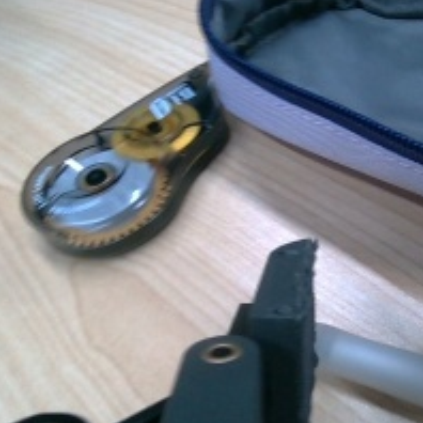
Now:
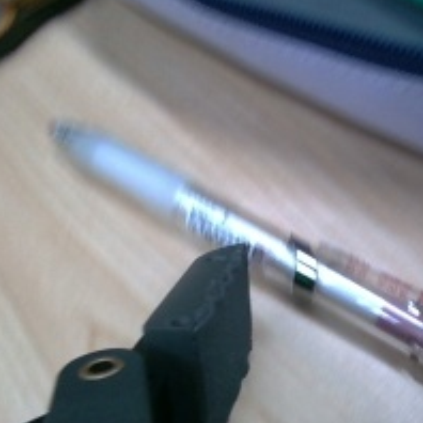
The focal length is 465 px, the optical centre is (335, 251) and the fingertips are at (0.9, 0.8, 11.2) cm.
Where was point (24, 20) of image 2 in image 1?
[183, 179]
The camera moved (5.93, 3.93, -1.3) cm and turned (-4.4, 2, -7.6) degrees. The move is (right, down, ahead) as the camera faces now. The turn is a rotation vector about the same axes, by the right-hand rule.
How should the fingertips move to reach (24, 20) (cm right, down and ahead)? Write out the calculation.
In image 1: (183, 179)
Lens distortion: small
With the camera's turn undone = (183, 179) rotated by (4.4, -2, 7.6) degrees = (176, 120)
Disparity in x = 176 - 24 = 152 px
Pixels from centre = 176 - 335 = -159 px
Depth = (focal length × move right - pixels from centre × move ahead) / disparity = (465 × 5.93 - (-159) × (-1.3)) / 152 = (2757.45 - 206.7) / 152 = 2550.75 / 152 = 16.8 cm
Right of the camera ≈ -11.4 cm
Down from the camera ≈ -8.5 cm
Offset = (right, down, depth) - fingertips = (-11.4, -8.5, 16.8) - (0.9, 0.8, 11.2) = (-12.3, -9.3, 5.6) cm
If I closed now, would that point be between the fingertips? no
